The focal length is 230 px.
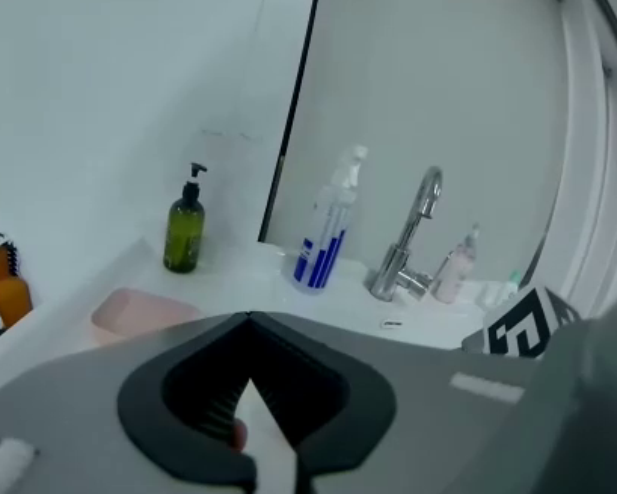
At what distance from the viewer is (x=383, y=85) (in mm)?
544

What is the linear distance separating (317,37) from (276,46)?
24.8cm

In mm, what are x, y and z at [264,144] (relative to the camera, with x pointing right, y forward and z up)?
(-74, 378, 185)

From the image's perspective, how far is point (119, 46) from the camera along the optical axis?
23.0 centimetres

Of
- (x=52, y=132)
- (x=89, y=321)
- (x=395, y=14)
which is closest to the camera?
(x=89, y=321)

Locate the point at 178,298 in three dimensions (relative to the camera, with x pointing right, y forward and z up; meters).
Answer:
(-0.182, 0.295, -0.081)

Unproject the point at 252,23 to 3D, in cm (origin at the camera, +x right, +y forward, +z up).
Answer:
(-7.8, 28.6, 40.4)

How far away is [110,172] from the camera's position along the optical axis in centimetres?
32.1

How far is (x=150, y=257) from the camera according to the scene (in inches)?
13.19

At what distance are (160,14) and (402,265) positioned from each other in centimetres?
68.1

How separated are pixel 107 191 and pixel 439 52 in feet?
3.29

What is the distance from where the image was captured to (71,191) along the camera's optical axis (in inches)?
12.11

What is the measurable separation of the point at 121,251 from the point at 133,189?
0.15 m

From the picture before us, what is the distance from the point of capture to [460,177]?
27.89 inches

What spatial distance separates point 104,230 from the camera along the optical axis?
14.11 inches

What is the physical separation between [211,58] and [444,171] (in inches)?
28.46

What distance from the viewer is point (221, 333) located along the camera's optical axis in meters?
0.09

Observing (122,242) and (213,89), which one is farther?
(122,242)

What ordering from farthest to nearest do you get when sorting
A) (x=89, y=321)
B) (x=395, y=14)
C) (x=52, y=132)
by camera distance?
(x=395, y=14) → (x=52, y=132) → (x=89, y=321)

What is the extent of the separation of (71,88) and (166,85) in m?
0.23

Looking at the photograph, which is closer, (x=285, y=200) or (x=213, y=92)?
(x=213, y=92)

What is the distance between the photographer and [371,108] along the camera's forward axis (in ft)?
1.83
